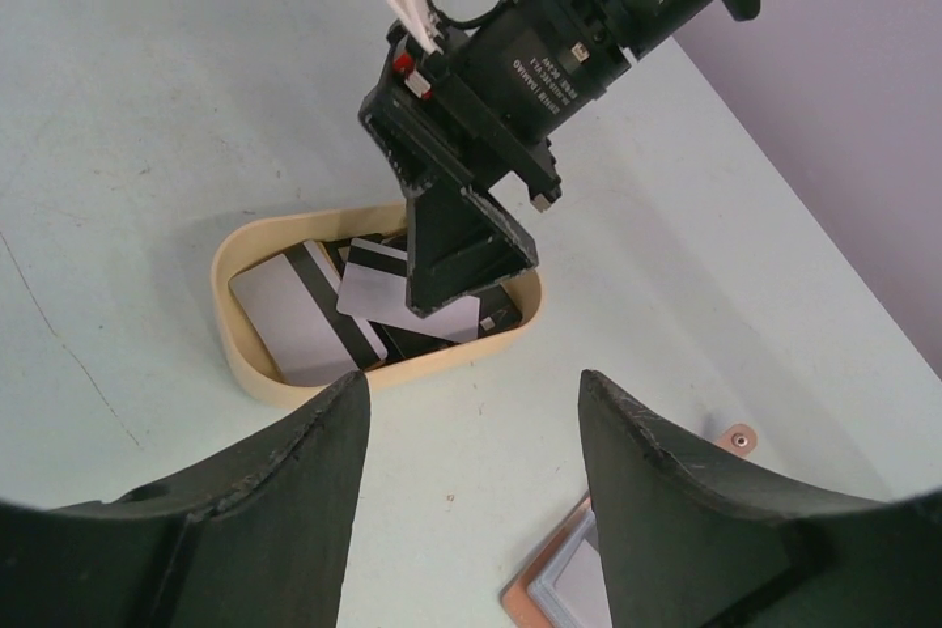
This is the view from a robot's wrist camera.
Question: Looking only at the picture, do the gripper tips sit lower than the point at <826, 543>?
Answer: No.

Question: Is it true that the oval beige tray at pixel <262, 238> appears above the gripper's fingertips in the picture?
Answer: Yes.

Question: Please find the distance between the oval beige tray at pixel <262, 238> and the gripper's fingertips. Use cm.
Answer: Something like 21 cm.

